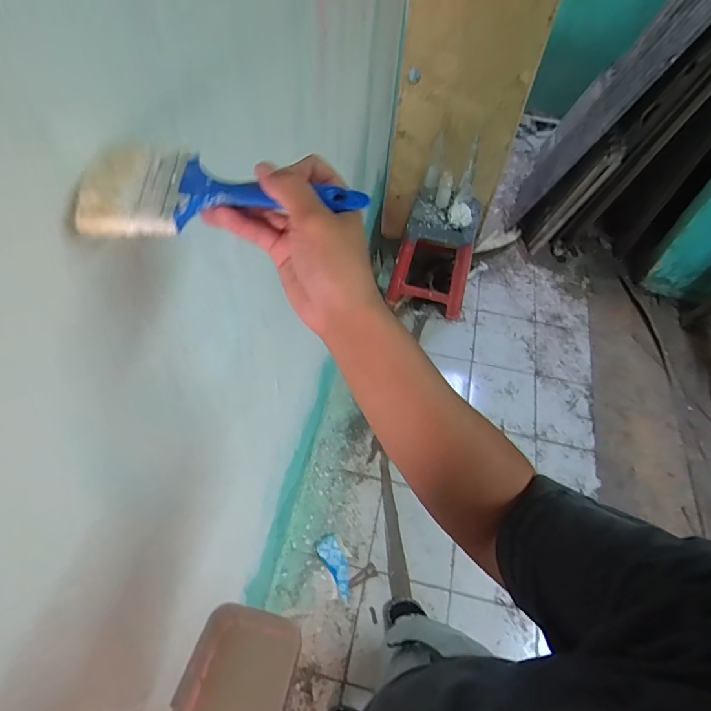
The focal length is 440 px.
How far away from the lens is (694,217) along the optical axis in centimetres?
181.6

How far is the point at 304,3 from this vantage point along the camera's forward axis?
2.105 feet

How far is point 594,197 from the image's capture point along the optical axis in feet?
6.642

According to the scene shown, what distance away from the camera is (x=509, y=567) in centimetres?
34.2

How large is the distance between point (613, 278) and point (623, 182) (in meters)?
0.465

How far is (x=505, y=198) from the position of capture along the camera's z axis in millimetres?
2539

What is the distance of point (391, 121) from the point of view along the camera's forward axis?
5.892ft

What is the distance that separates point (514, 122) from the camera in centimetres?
175.3

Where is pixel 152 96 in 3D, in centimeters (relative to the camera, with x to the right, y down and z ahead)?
(-17.0, -21.7, 37.2)

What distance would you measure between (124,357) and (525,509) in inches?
14.46

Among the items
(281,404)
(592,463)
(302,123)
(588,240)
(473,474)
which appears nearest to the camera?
(473,474)

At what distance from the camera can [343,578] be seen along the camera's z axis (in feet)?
4.578

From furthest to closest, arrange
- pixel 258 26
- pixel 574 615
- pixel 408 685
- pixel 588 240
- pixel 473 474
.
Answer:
pixel 588 240 → pixel 258 26 → pixel 408 685 → pixel 473 474 → pixel 574 615

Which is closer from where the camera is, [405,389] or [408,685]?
[405,389]

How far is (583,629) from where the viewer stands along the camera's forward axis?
285 millimetres

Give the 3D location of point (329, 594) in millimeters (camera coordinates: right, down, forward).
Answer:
(-81, 742, 1373)

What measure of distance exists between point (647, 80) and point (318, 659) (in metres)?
2.359

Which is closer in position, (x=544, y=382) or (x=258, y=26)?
(x=258, y=26)

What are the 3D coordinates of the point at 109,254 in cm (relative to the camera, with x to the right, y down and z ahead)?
(-19.4, -8.0, 34.9)

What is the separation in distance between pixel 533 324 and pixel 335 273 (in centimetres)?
187.4

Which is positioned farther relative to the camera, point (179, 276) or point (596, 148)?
point (596, 148)

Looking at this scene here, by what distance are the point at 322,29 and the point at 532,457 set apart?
4.996ft

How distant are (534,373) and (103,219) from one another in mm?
1845
